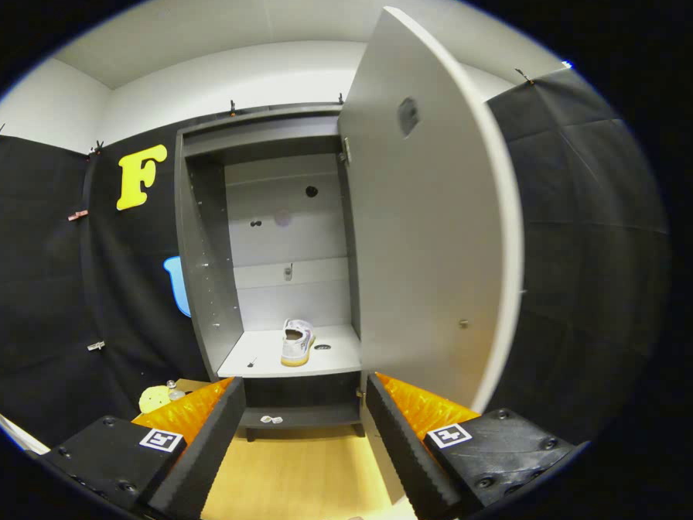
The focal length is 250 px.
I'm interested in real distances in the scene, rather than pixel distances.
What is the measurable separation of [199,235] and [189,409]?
0.515 meters

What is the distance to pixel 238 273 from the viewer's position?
0.710m

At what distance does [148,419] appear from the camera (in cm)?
5.9

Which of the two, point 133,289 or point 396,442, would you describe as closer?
point 396,442

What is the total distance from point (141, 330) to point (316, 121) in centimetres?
104.2

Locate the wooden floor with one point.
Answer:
(301, 479)

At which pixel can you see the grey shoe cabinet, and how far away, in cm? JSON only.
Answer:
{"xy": [204, 254], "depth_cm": 51.6}

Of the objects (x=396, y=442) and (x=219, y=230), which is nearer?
(x=396, y=442)

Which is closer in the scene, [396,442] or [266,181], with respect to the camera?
[396,442]

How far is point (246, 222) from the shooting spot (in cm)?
70.1

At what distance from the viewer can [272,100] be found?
2.906 ft

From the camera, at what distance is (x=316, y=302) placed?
75.3 centimetres

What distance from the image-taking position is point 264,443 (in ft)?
1.712

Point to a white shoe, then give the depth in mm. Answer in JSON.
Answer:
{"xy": [297, 342], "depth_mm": 529}

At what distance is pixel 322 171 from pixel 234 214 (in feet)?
1.000

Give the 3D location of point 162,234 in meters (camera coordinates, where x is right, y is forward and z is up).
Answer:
(-0.694, 0.783, 0.126)

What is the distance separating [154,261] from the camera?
2.545 feet

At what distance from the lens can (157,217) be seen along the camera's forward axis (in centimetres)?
77.7

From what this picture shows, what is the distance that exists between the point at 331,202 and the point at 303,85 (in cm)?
76.8

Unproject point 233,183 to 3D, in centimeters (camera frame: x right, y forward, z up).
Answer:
(-33.2, 68.5, 27.6)
